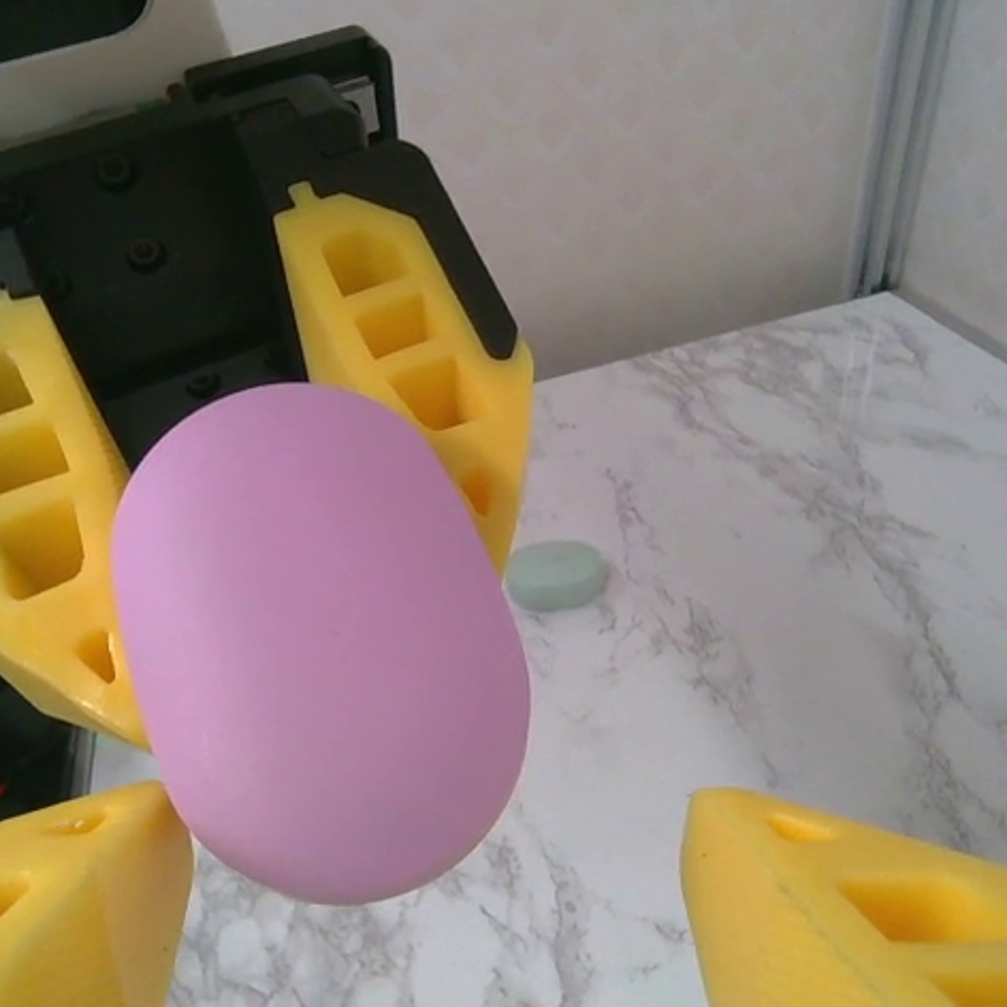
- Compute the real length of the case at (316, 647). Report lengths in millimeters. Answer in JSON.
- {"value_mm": 55}
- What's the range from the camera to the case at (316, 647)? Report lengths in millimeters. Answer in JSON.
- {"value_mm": 83}
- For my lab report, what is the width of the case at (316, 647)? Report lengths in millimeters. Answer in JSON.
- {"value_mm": 39}
